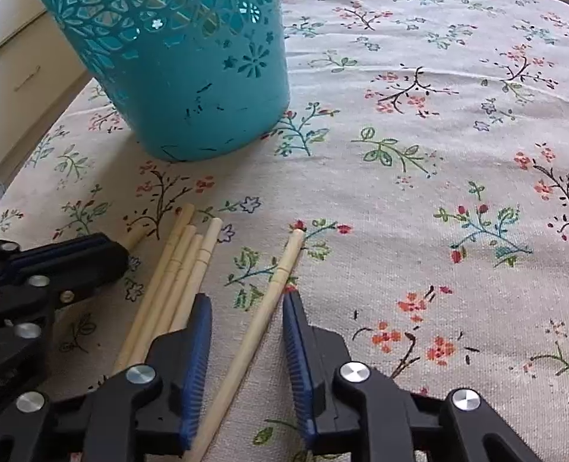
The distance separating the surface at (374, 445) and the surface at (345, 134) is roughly 151 millimeters.
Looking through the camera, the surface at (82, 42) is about 128 millimeters away.
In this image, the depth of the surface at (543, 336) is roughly 102 millimeters.
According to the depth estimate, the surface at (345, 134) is 180 millimeters from the camera.
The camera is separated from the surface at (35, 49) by 968 millimeters.
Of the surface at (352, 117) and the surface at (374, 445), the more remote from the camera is the surface at (352, 117).
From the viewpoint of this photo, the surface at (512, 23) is 226 millimeters away.
